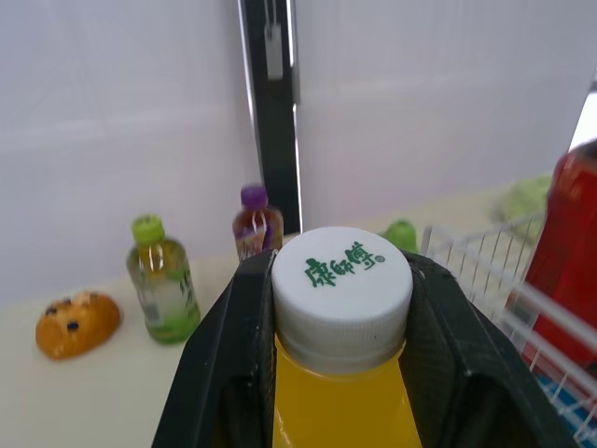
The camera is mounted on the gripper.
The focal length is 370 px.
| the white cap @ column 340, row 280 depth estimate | 8 centimetres |
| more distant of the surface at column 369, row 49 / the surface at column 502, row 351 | the surface at column 369, row 49 |
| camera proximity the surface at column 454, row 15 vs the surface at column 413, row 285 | the surface at column 413, row 285 |
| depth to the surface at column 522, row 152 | 88 centimetres |
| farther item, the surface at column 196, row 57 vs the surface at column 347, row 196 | the surface at column 347, row 196 |
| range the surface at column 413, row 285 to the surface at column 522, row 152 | 97 centimetres |
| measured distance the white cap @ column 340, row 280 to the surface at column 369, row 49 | 66 centimetres |
